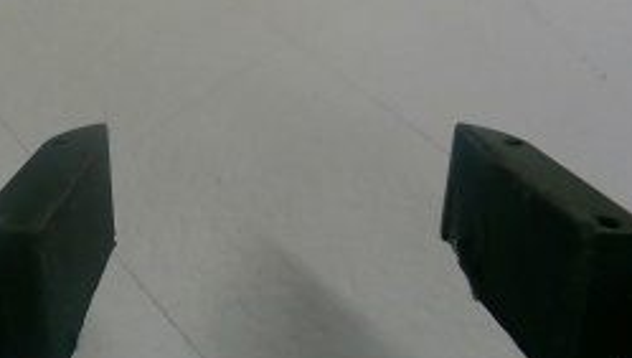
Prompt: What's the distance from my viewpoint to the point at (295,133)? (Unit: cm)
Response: 16.7

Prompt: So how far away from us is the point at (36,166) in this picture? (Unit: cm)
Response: 7.7

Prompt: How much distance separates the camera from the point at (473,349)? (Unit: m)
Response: 0.141

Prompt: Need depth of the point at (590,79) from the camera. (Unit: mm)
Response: 205

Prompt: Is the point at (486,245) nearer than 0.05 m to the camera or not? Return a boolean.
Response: false

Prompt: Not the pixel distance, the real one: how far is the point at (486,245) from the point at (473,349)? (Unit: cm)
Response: 5.5

